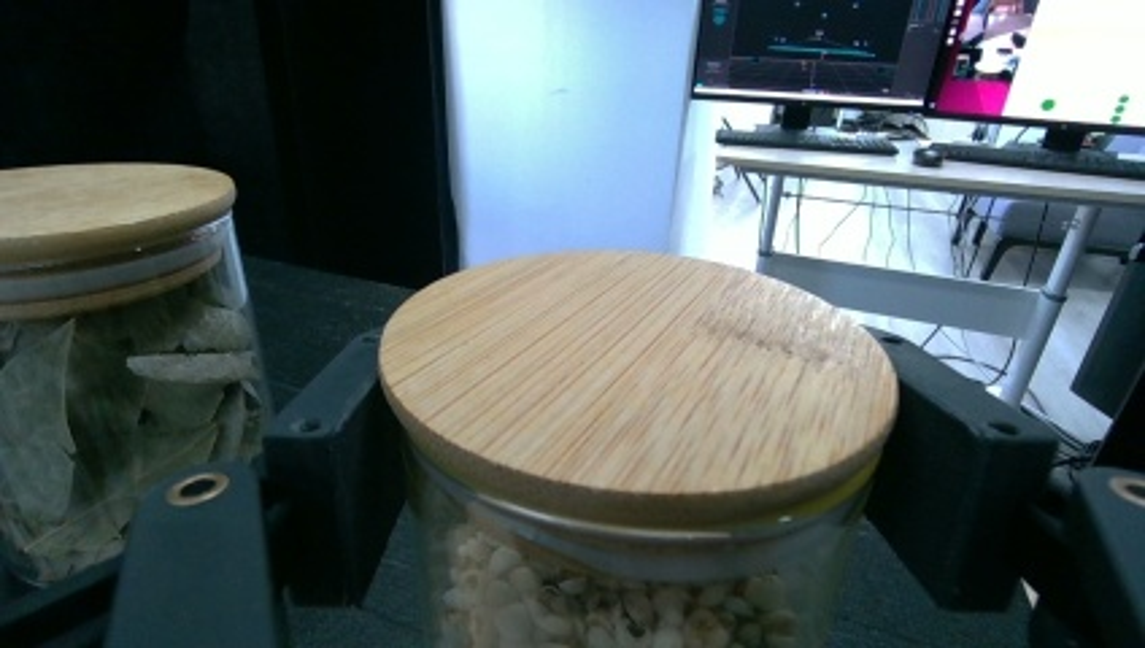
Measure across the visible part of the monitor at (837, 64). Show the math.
Real size ≈ 60.0 cm
Opposite edges: (695, 64), (933, 64)
Size in the image = 933 − 695 = 238 px
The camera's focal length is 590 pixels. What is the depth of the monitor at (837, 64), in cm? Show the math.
Distance from the camera = focal length × real size ÷ size in the image = 590 × 60.0 ÷ 238 = 148.7 cm
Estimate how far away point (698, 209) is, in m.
2.136
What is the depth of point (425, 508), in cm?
6.8
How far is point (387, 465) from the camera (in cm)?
8.0
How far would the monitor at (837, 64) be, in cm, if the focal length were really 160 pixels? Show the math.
Distance from the camera = focal length × real size ÷ size in the image = 160 × 60.0 ÷ 238 = 40.3 cm
